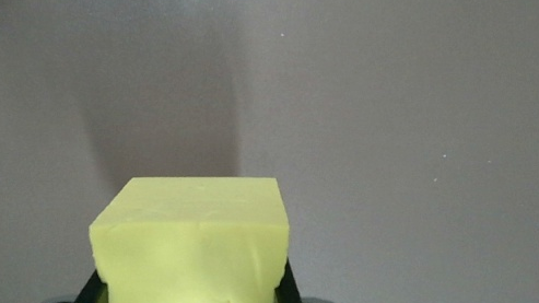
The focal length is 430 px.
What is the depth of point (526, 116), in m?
0.247
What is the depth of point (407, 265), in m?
0.254
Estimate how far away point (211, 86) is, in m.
0.229
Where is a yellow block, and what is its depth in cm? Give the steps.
Pixel: (190, 251)
Edge pixels: (107, 282), (278, 282)
Size in pixels = 278 - 107 = 171 px
Real size ≈ 5.3 cm
Distance = focal length * real size / size in pixels = 430 * 5.3 / 171 = 13.3 cm
